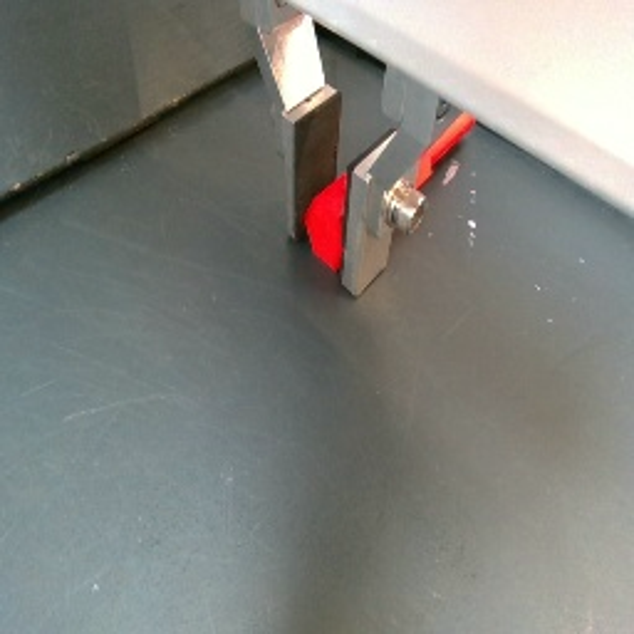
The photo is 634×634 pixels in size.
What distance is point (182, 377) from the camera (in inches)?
4.85

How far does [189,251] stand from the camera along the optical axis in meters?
0.151

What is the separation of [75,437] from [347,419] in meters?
0.080

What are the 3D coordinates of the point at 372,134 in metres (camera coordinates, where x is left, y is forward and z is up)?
(-0.032, 0.196, 0.070)

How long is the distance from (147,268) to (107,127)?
65 millimetres

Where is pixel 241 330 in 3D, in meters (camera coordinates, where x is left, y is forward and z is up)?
(0.023, 0.133, -0.003)

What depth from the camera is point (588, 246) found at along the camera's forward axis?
160 millimetres

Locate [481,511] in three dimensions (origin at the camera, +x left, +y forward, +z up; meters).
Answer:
(-0.047, 0.106, -0.040)

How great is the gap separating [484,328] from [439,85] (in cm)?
8.4

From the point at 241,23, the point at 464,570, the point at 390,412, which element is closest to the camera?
the point at 464,570

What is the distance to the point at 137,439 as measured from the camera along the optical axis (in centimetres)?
11.3

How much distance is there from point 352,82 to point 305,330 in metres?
0.139

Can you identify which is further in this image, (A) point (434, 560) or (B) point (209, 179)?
(B) point (209, 179)

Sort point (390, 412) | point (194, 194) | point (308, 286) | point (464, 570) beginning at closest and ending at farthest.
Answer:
point (464, 570) < point (390, 412) < point (308, 286) < point (194, 194)

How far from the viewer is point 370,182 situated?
11.9cm

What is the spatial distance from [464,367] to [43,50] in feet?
0.623

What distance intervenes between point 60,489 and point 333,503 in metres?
0.074

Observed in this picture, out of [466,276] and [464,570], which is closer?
[464,570]

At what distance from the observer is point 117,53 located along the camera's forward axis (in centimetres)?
17.5

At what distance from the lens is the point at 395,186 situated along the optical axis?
118 mm

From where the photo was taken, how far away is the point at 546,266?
0.154m

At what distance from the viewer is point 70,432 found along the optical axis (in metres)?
0.113

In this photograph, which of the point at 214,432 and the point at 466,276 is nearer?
the point at 214,432
